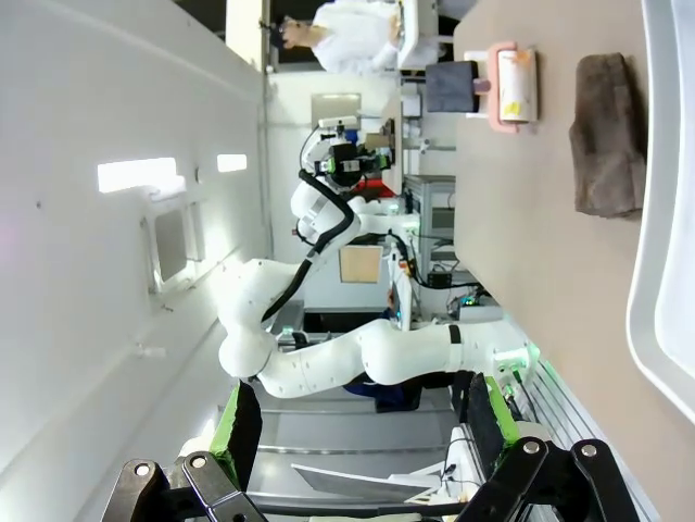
distance camera to the spot at x=172, y=156 ... 2.87 metres
the spot at x=302, y=97 z-depth ... 5.06 metres
which farther the spot at x=412, y=61 vs the spot at x=481, y=309 ... the spot at x=481, y=309
the spot at x=98, y=370 minus the spot at x=366, y=339 depth ... 1.10 metres
depth reading for the spot at x=105, y=433 ... 1.95 metres
est. distance the spot at x=98, y=370 to the spot at x=172, y=156 ... 1.74 metres
